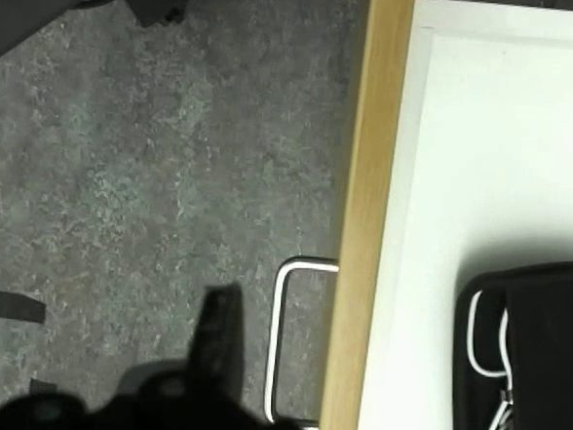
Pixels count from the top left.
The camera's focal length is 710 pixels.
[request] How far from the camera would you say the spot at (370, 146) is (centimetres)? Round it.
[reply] 31 centimetres.
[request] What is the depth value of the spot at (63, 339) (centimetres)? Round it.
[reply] 125 centimetres.
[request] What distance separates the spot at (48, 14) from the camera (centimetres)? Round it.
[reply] 40 centimetres.
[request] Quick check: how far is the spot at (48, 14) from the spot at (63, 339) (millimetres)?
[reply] 945 millimetres.
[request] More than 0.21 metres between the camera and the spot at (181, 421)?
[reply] No.
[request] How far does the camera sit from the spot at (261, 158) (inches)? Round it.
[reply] 46 inches.
